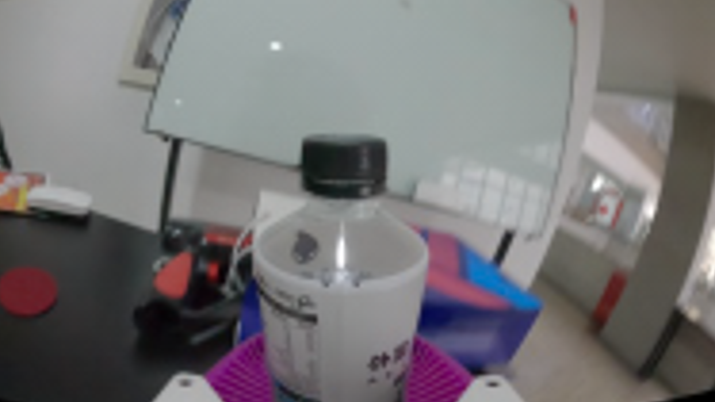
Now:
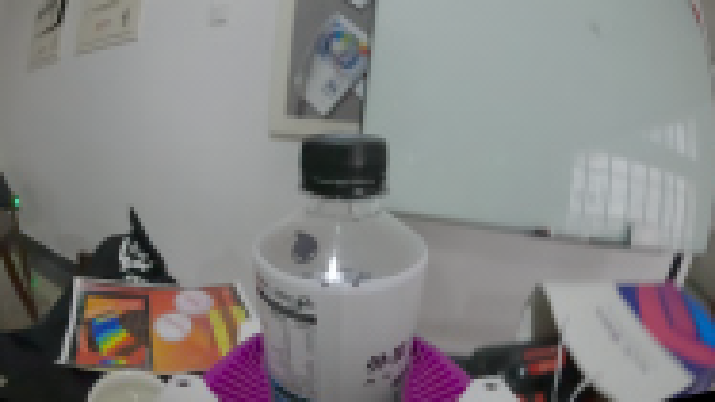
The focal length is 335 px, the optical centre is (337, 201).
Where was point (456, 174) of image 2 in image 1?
[231, 110]
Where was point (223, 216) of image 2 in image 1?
[71, 154]
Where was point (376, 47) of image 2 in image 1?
[191, 5]
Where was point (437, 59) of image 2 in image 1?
[236, 17]
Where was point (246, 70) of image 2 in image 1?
[113, 24]
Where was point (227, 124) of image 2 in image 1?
[88, 70]
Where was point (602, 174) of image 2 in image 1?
[381, 128]
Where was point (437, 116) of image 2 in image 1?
[224, 62]
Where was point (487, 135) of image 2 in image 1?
[264, 81]
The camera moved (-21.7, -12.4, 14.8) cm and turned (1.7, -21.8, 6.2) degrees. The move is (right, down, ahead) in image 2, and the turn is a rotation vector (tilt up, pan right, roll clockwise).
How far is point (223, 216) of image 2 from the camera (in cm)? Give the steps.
Same point in image 1: (71, 154)
Lens distortion: too large to triangulate
Depth by eye: about 128.3 cm
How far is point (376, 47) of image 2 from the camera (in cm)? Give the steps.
Same point in image 1: (191, 5)
Lens distortion: too large to triangulate
Depth by eye: about 64.0 cm
